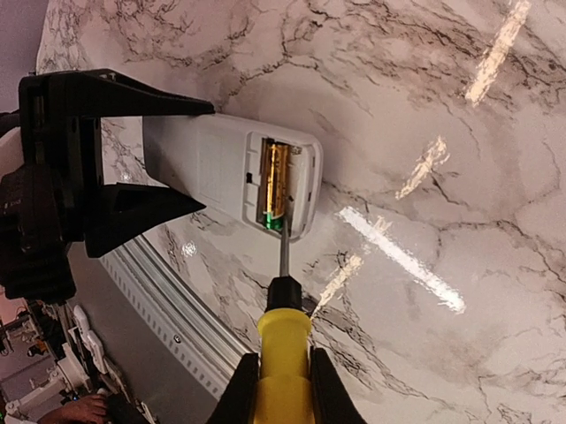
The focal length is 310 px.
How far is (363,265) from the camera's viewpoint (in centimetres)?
16.3

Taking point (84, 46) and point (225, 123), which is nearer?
point (225, 123)

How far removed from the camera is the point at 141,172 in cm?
26.0

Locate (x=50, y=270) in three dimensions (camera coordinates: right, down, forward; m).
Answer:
(-0.065, 0.018, 0.070)

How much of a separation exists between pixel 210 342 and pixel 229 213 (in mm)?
173

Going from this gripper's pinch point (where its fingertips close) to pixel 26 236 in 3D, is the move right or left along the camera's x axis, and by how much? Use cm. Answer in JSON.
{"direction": "left", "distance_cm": 7.1}

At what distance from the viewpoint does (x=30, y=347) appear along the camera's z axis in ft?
7.392

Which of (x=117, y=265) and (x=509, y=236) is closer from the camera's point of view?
(x=509, y=236)

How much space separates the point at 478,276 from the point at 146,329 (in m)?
0.372

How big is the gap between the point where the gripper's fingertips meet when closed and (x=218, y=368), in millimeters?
225

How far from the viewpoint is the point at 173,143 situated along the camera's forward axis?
0.564 feet

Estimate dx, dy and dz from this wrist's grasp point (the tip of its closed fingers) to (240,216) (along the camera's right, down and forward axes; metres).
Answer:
(-0.021, -0.047, 0.065)

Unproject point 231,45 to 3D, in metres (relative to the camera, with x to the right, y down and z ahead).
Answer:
(-0.028, -0.103, 0.172)

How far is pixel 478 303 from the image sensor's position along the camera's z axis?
130 mm

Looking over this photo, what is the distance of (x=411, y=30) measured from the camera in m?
0.116

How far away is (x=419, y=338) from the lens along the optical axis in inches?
6.07

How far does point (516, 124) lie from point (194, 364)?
1.166ft

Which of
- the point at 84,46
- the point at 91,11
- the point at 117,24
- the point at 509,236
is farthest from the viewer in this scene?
the point at 84,46

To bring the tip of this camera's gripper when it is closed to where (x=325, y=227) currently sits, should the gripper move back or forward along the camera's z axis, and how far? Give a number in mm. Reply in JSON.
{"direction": "forward", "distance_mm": 77}

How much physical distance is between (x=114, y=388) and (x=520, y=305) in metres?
0.827

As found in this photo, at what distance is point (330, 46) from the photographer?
140 mm

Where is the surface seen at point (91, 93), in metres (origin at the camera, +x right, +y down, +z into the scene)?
(-0.087, -0.055, 0.119)

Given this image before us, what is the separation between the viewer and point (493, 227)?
0.119 m

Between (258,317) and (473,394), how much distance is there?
16.5 cm

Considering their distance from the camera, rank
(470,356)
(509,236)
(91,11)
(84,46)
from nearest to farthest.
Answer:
(509,236) < (470,356) < (91,11) < (84,46)

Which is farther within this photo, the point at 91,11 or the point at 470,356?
the point at 91,11
